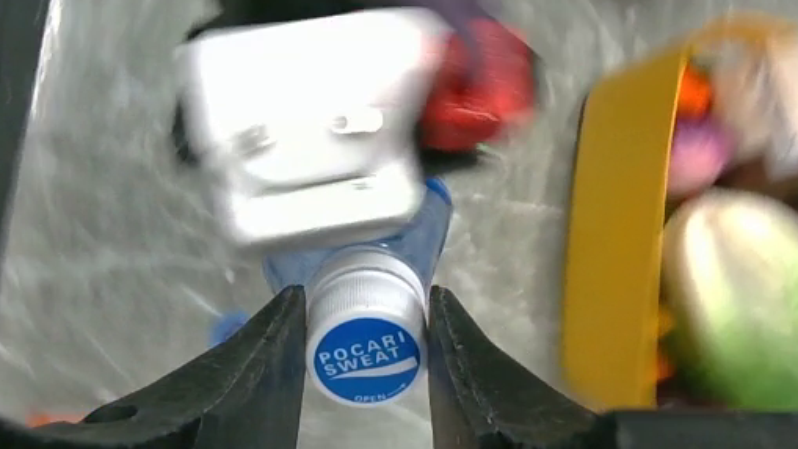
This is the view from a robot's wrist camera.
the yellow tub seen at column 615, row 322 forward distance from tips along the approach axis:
14.9 centimetres
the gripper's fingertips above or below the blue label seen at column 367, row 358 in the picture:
above
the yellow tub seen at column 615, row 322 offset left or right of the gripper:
right: 16.7 centimetres
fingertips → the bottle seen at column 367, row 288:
1.5 centimetres
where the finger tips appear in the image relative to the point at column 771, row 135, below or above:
below
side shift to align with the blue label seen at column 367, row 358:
right: 0.1 centimetres
